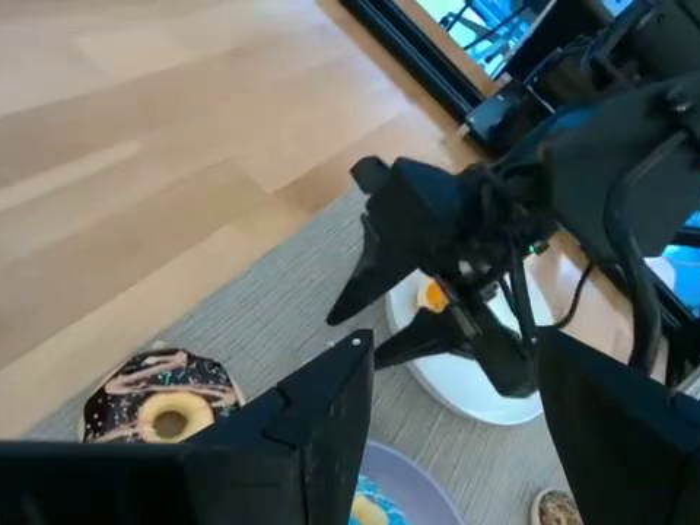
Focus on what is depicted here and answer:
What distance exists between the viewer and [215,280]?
0.345 meters

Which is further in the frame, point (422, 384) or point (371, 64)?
point (371, 64)

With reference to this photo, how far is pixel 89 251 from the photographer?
1.038 feet

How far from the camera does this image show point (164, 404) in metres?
0.266

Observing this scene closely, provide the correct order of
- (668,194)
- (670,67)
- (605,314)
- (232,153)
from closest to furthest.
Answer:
(668,194), (670,67), (232,153), (605,314)

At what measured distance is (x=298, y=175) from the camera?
43.6cm

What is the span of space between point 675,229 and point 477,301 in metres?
0.105

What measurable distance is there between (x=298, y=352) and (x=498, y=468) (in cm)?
19.3

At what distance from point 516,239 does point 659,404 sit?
198mm

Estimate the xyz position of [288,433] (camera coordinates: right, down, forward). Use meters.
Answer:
(-0.008, 0.022, 0.062)

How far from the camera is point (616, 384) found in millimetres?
70

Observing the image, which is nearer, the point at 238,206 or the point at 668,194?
the point at 668,194

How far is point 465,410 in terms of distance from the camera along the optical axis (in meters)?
0.362

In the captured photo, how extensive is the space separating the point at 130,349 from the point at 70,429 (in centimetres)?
5.2

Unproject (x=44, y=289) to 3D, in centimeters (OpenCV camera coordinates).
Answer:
(-17.8, 1.6, 29.3)

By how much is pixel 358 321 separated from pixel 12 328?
22.1 cm

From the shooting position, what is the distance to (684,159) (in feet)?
0.590

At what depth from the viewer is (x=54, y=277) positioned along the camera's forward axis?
11.76 inches

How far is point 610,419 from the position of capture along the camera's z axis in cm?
6.4

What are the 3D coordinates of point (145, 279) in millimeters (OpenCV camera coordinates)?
(-133, 11, 323)

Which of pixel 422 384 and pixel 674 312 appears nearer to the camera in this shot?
pixel 422 384

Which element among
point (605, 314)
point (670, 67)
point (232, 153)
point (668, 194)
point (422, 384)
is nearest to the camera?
point (668, 194)

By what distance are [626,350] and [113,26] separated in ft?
2.119
